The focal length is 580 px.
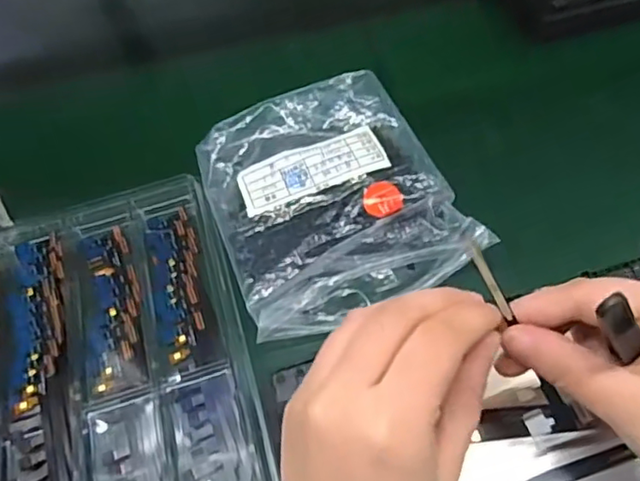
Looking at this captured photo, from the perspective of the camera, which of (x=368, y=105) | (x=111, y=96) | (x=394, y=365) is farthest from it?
(x=111, y=96)

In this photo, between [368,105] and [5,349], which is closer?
[5,349]

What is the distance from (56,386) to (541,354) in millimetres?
250

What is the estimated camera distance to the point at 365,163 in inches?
14.82

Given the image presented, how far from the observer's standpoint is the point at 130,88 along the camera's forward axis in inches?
39.64

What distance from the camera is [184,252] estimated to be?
37.2 centimetres

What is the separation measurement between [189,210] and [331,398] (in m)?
0.223

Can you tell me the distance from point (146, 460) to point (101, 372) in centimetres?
5.7

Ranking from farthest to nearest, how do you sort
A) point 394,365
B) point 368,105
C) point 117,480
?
point 368,105 > point 117,480 > point 394,365

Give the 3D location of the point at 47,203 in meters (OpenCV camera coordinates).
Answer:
(-0.420, -0.059, 0.914)

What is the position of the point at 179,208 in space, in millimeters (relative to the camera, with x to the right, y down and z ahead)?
(-94, -22, 392)

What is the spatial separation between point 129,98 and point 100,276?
2.372 ft

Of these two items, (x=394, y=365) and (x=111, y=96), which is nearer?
(x=394, y=365)

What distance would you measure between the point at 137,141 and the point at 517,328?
3.053 ft

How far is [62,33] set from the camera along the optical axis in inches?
34.44

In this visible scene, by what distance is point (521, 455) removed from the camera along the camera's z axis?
0.292 metres

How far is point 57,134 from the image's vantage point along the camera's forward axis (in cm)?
91.6

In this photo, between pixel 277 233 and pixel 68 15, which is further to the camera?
pixel 68 15

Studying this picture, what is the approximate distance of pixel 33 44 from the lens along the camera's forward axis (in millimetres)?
842

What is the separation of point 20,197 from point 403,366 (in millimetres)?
834

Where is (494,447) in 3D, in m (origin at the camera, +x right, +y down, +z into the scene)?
(0.088, 0.104, 0.298)

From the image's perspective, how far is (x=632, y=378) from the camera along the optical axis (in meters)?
0.205

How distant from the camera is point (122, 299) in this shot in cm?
35.9
